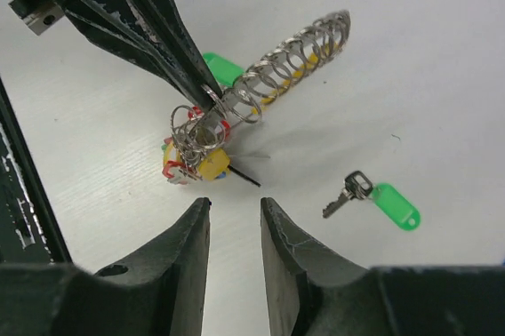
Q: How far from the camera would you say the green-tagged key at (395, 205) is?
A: approx. 0.298 m
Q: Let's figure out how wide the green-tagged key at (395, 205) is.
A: approx. 0.021 m
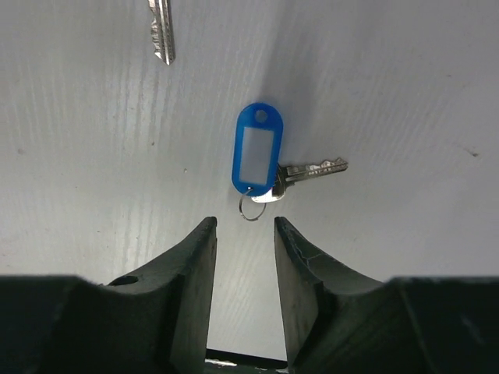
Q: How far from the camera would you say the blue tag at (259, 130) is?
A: approx. 0.143 m
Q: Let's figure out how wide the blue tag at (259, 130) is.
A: approx. 0.022 m
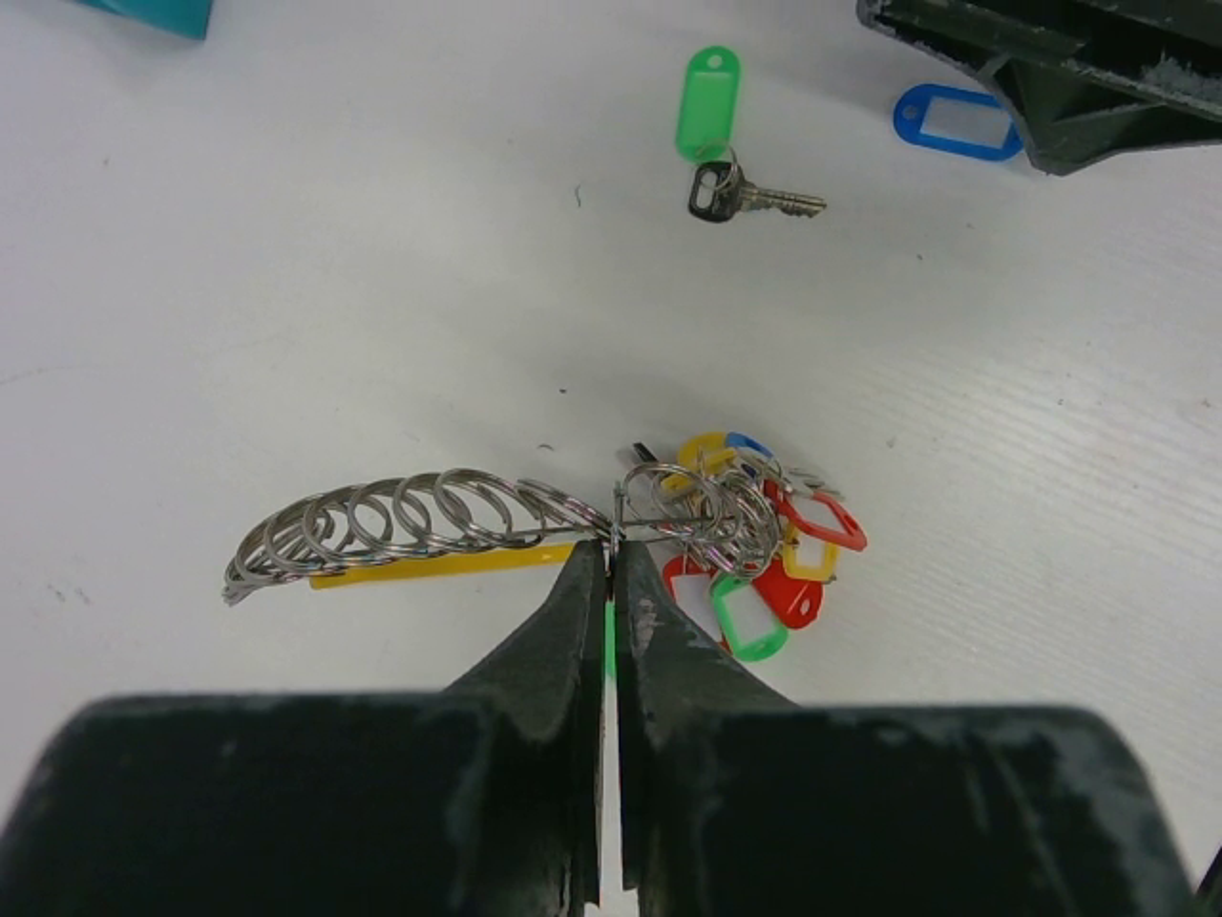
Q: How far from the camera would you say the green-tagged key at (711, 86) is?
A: approx. 0.296 m
